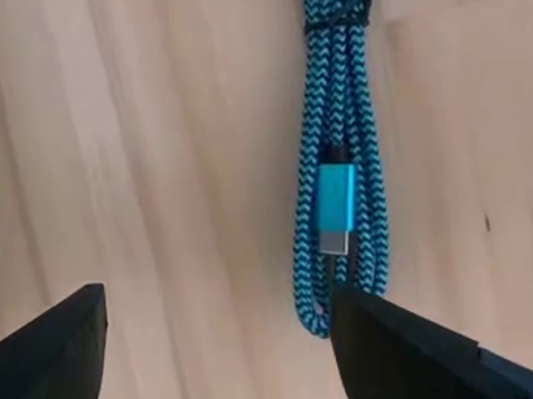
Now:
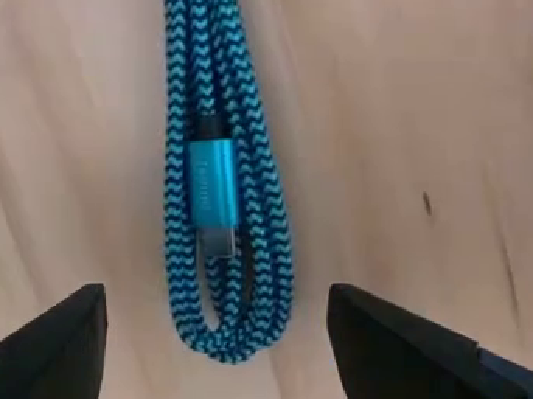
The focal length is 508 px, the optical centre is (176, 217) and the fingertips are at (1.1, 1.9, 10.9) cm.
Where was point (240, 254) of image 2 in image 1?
[349, 253]
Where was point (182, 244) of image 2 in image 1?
[308, 242]
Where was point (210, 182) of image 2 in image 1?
[334, 196]
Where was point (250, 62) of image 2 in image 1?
[373, 108]
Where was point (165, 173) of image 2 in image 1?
[300, 186]
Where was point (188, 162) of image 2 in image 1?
[318, 179]
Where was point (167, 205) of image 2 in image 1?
[299, 211]
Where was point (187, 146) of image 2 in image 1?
[318, 168]
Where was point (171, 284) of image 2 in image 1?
[297, 273]
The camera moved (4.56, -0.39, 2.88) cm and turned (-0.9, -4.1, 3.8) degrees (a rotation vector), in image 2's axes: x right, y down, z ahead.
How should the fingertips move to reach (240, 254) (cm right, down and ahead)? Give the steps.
Same point in image 1: (349, 253)
Lens distortion: small
Without the rotation = (349, 253) rotated by (0.9, 4.1, -3.8) degrees = (392, 233)
Parallax in x = 392 - 240 = 152 px
Pixels from centre = 392 - 176 = 216 px
Depth = (focal length × move right - pixels from centre × move ahead) / parallax = (508 × 4.56 - 216 × 2.88) / 152 = (2316.48 - 622.08) / 152 = 1694.4 / 152 = 11.1 cm
Right of the camera = (x - centre x) × depth / focal length = (240 - 176) × 11.1 / 508 = 1.4 cm
Down from the camera = (y - centre y) × depth / focal length = (254 - 217) × 11.1 / 508 = 0.8 cm
Offset = (right, down, depth) - fingertips = (1.4, 0.8, 11.1) - (1.1, 1.9, 10.9) = (0.3, -1.1, 0.2) cm
Between the fingers? maybe
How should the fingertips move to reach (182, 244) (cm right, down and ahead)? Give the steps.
Same point in image 1: (308, 242)
Lens distortion: small
Without the rotation = (308, 242) rotated by (0.9, 4.1, -3.8) degrees = (349, 224)
Parallax in x = 349 - 182 = 167 px
Pixels from centre = 349 - 176 = 173 px
Depth = (focal length × move right - pixels from centre × move ahead) / parallax = (508 × 4.56 - 173 × 2.88) / 167 = (2316.48 - 498.24) / 167 = 1818.24 / 167 = 10.9 cm
Right of the camera = (x - centre x) × depth / focal length = (182 - 176) × 10.9 / 508 = 0.1 cm
Down from the camera = (y - centre y) × depth / focal length = (244 - 217) × 10.9 / 508 = 0.6 cm
Offset = (right, down, depth) - fingertips = (0.1, 0.6, 10.9) - (1.1, 1.9, 10.9) = (-1.0, -1.3, 0.0) cm
Between the fingers? maybe
